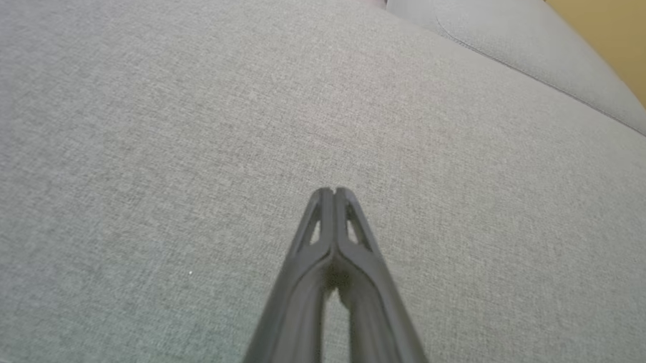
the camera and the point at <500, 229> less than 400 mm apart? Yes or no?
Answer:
yes
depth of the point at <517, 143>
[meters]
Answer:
Around 0.275 m.
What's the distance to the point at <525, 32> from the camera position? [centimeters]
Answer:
Depth: 67.9 cm.
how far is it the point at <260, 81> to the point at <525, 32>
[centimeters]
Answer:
It's about 68.2 cm.
